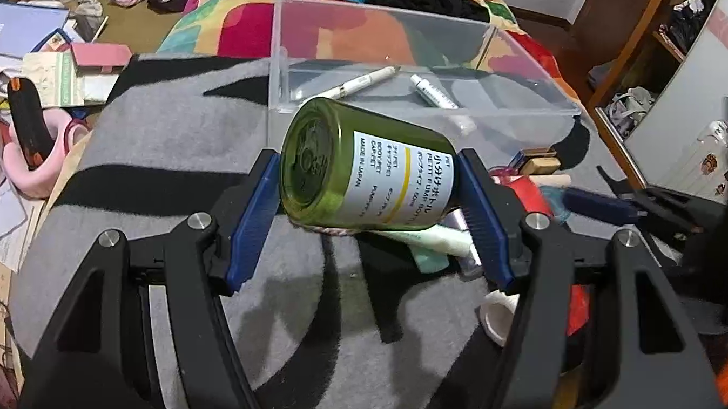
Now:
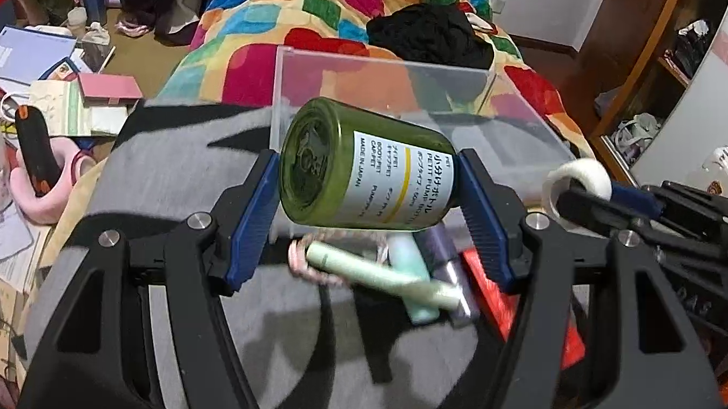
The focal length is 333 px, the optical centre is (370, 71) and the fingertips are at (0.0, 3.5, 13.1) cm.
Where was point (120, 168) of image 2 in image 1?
[111, 124]
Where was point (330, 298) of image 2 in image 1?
[334, 250]
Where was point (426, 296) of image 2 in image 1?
[435, 243]
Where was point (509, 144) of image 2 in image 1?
[508, 96]
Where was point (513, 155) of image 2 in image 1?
[512, 104]
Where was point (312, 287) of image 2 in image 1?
[314, 237]
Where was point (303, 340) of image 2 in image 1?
[305, 307]
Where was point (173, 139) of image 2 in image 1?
[166, 92]
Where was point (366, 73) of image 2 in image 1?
[363, 30]
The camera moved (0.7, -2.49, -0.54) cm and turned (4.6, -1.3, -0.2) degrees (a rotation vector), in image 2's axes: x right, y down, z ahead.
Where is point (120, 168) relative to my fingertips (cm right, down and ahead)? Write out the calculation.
Match in image 1: (111, 124)
Lens distortion: too large to triangulate
Depth ≈ 22.1 cm
Right of the camera ≈ -21.9 cm
Down from the camera ≈ 8.4 cm
From the fingertips = (right, down, depth) - fingertips = (-21.9, 8.4, 22.1) - (0.0, 3.5, 13.1) = (-21.9, 4.9, 9.0) cm
Between the fingers? no
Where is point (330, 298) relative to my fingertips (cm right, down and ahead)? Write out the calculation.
Match in image 1: (334, 250)
Lens distortion: too large to triangulate
Depth ≈ 18.1 cm
Right of the camera ≈ -2.6 cm
Down from the camera ≈ 14.9 cm
From the fingertips = (right, down, depth) - fingertips = (-2.6, 14.9, 18.1) - (0.0, 3.5, 13.1) = (-2.6, 11.4, 5.0) cm
Between the fingers? no
